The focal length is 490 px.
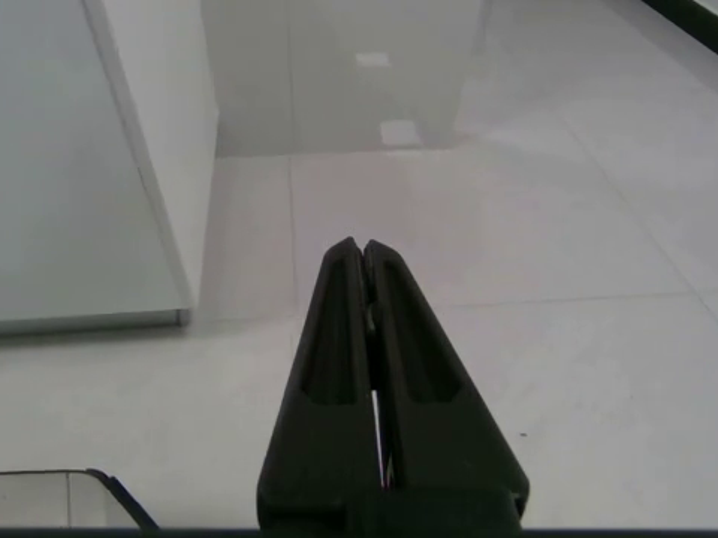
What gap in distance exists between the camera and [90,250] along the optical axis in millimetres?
641

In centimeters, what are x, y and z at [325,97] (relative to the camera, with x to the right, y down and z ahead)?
(-8.0, -39.9, 113.1)

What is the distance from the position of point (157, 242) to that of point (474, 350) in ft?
1.756

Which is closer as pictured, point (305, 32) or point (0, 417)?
point (0, 417)

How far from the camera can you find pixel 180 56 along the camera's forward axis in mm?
728

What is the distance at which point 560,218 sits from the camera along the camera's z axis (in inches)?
41.13

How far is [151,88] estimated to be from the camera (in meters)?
0.563

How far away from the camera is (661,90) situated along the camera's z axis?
4.563 feet

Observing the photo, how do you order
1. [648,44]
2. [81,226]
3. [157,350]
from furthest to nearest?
[648,44], [157,350], [81,226]

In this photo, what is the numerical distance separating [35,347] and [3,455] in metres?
0.183

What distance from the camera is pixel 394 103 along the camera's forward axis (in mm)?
1172

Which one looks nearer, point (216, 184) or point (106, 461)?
point (106, 461)

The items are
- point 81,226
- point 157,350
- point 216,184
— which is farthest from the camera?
point 216,184

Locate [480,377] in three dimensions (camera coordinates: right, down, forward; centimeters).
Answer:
(19.7, 17.8, 80.4)

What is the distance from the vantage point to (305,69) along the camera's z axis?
1.071 meters

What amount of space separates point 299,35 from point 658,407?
95.5 cm

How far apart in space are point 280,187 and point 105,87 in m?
0.601

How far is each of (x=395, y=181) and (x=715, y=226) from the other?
67.2 cm

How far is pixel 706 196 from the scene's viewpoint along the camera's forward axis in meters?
1.109

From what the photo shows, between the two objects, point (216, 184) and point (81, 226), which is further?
point (216, 184)

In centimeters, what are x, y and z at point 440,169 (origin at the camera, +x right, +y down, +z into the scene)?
(18.6, -22.8, 113.4)

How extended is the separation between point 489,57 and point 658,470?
118.6cm

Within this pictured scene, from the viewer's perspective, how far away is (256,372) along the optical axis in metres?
0.788
